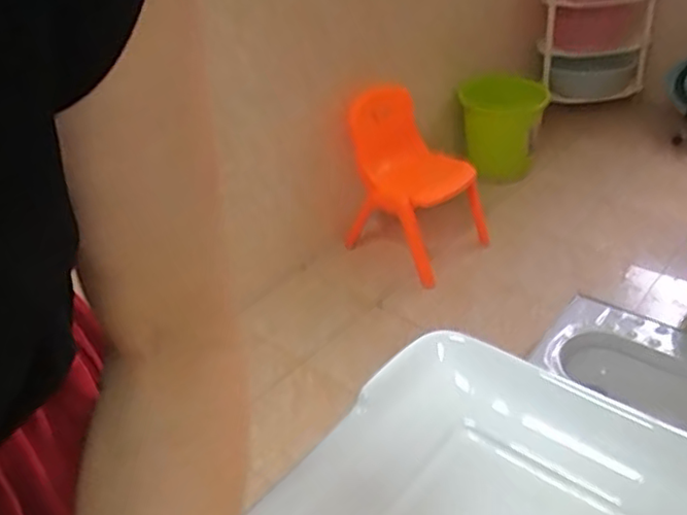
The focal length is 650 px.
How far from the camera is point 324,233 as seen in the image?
1992 mm

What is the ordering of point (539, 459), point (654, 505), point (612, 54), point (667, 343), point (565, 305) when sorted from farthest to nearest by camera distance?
1. point (612, 54)
2. point (565, 305)
3. point (667, 343)
4. point (539, 459)
5. point (654, 505)

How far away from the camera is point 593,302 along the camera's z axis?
69.00 inches

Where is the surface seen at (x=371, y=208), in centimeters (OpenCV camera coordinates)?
(8.6, -14.8, 195.5)

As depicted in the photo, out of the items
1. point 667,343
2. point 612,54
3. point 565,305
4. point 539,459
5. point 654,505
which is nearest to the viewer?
point 654,505

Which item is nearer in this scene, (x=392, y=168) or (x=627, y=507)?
(x=627, y=507)

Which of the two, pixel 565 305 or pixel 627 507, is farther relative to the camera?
pixel 565 305

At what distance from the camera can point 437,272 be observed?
6.075 ft

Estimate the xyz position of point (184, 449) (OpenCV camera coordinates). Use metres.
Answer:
(-0.070, 0.085, 0.290)

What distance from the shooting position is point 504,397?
1.525 feet

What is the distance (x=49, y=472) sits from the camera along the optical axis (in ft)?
1.438

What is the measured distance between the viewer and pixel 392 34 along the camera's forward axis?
2003mm

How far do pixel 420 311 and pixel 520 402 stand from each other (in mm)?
1320

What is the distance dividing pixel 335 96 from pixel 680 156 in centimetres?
132.2

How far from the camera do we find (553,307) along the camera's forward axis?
1.827m

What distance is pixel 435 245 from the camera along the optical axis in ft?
6.149

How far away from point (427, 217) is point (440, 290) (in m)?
0.230

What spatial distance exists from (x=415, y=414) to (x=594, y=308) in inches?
56.22

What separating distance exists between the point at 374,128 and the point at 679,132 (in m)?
1.249

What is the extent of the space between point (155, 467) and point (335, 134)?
5.658ft

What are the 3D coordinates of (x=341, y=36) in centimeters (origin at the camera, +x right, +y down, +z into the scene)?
(-0.4, -62.3, 183.0)

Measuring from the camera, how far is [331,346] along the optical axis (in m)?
1.850

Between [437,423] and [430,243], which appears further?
[430,243]
